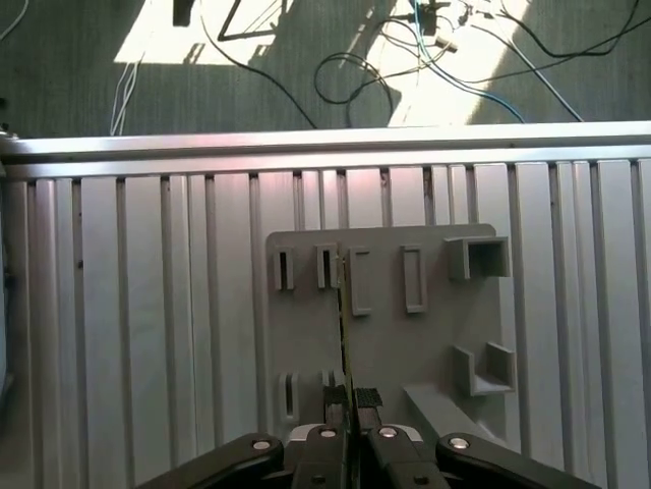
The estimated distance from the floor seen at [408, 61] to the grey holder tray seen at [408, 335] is 43 in.
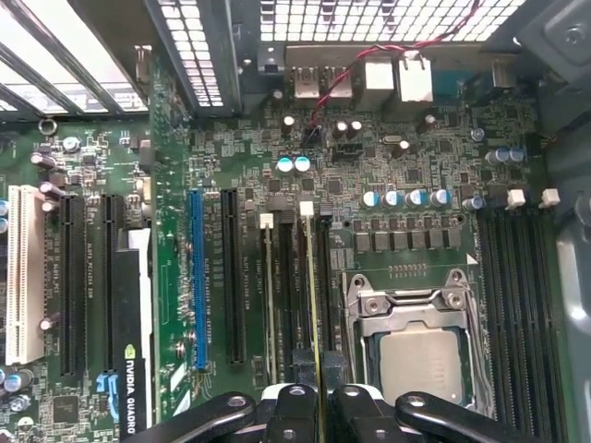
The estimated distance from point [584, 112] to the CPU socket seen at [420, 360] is 6 in.
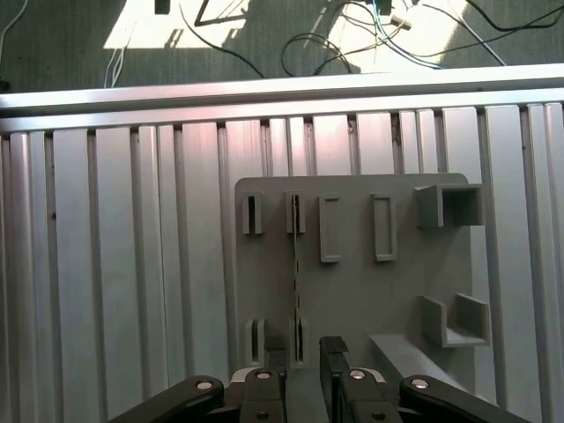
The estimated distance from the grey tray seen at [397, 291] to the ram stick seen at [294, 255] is 4 in.
